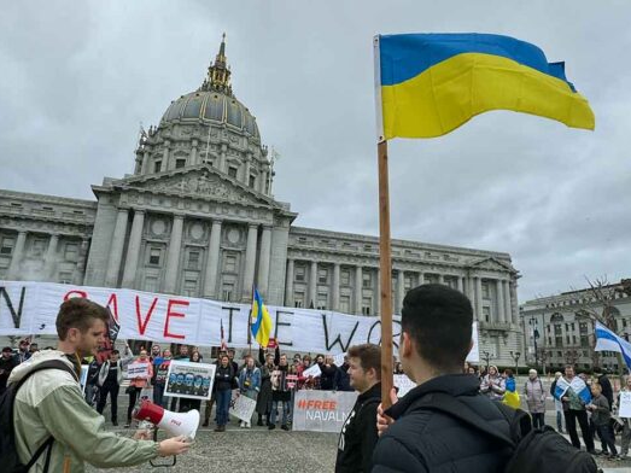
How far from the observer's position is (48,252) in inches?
2247

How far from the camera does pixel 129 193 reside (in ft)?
181

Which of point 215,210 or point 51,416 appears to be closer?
point 51,416

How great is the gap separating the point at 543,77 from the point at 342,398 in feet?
36.7

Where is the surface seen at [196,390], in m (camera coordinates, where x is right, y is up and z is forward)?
(-3.29, -4.26, 12.30)

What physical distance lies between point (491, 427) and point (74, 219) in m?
65.3

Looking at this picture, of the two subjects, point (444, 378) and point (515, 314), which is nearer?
point (444, 378)

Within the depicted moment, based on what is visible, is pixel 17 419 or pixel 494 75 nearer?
pixel 17 419

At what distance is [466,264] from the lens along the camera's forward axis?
75.9m

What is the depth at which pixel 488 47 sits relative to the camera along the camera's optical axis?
4463 millimetres

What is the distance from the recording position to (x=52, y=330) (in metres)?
13.3

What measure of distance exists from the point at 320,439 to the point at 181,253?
156 ft

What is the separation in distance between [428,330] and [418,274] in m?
74.3

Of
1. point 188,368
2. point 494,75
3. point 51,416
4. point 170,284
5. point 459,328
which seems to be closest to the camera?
point 459,328

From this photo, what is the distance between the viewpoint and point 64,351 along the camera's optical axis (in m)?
3.04

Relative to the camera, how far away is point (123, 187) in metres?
54.5

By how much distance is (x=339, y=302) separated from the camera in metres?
68.2

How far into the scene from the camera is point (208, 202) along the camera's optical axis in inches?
2258

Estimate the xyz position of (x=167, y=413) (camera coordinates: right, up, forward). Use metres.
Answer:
(-0.98, -1.17, 2.94)

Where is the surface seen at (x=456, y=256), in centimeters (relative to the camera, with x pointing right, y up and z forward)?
(2537, -358, 7710)

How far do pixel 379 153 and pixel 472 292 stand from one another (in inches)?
3040

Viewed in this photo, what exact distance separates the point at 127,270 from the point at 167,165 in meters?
29.4

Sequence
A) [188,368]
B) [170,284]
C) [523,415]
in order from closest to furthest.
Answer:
1. [523,415]
2. [188,368]
3. [170,284]
